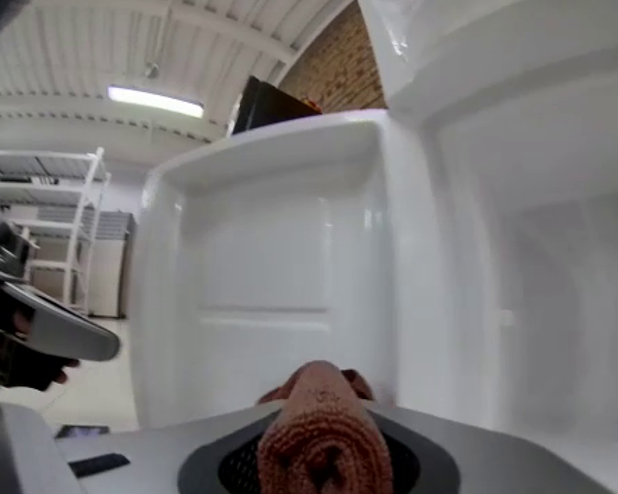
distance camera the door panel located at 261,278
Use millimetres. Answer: 189 millimetres
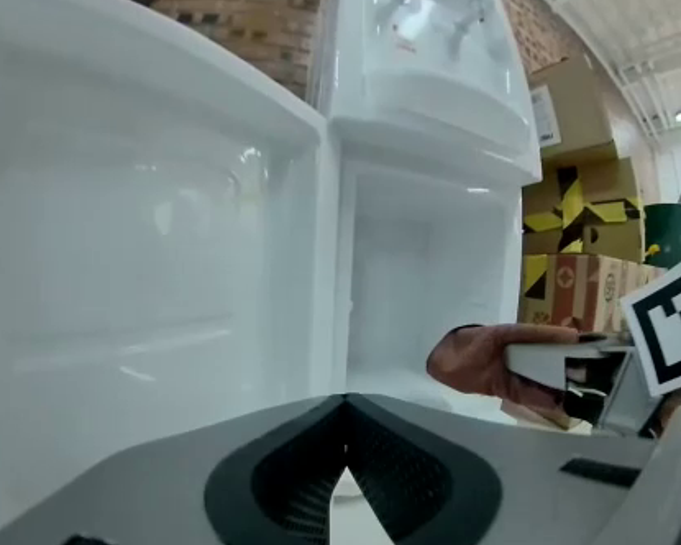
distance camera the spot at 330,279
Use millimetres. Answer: 216 millimetres
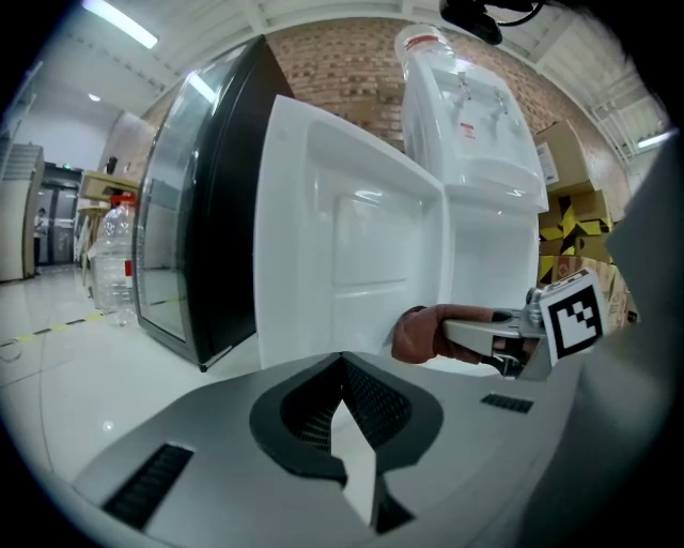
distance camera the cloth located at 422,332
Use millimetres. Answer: 200 millimetres
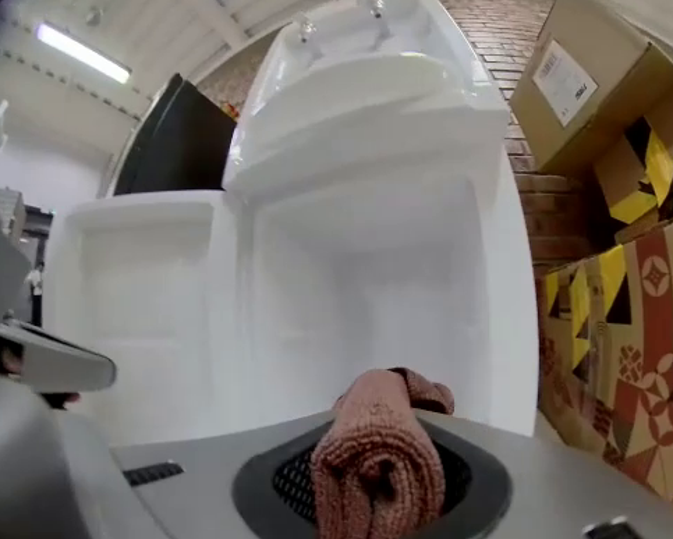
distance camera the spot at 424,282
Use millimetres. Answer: 312 millimetres
